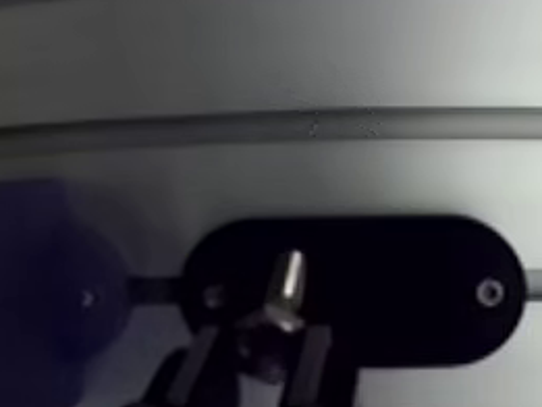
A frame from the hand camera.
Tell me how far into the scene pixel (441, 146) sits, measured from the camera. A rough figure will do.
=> 0.24 metres
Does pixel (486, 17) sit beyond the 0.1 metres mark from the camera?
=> yep
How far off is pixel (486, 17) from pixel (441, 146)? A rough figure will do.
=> 0.04 metres
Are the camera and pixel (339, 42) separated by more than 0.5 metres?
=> nope
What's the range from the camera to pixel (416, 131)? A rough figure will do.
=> 0.24 metres
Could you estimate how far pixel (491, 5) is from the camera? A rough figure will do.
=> 0.23 metres
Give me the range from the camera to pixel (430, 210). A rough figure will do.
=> 0.24 metres
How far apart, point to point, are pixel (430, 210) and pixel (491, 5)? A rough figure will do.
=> 0.07 metres
